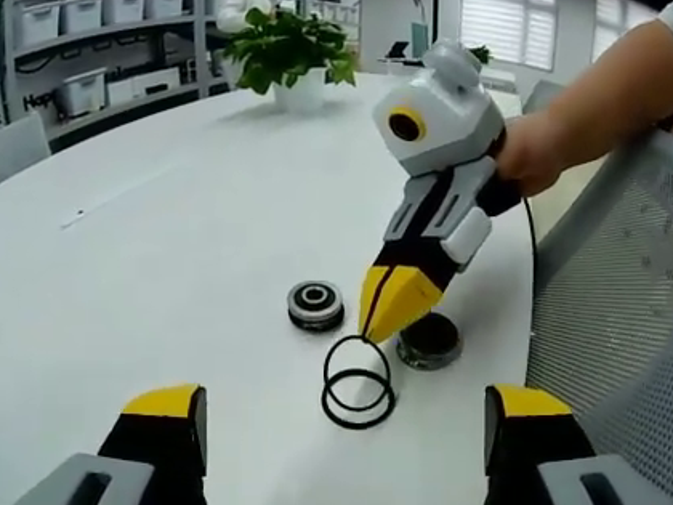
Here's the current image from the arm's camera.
**Question:** How far does the camera sit from pixel (257, 387)? [cm] A rough figure will do. Number only.
**Answer:** 21

**Question:** Does pixel (524, 31) fall at a range of less than 700 centimetres from the camera?
**Answer:** Yes.

**Question:** is pixel (242, 311) closer than 10 centimetres to the camera
**Answer:** No.

**Question:** closest to cam between pixel (361, 363) and pixel (441, 109)?
**Answer:** pixel (441, 109)

**Question:** Please compute the straight-line distance between pixel (457, 204) and pixel (257, 387). [cm] A rough figure will do. Number only.
**Answer:** 17

